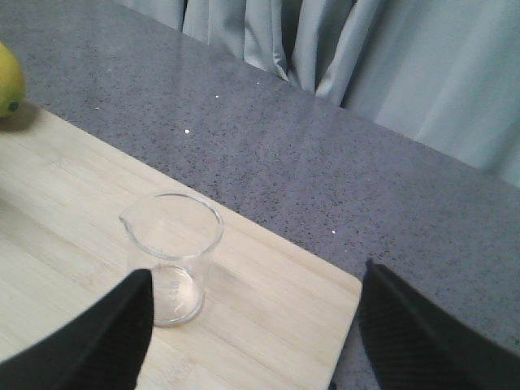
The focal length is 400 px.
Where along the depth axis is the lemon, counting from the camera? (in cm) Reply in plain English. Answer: It's about 31 centimetres away.
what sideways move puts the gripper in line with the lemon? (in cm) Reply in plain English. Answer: From here, 19 centimetres to the left.
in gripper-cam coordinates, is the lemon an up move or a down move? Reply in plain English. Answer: Shift up, then it points at the lemon.
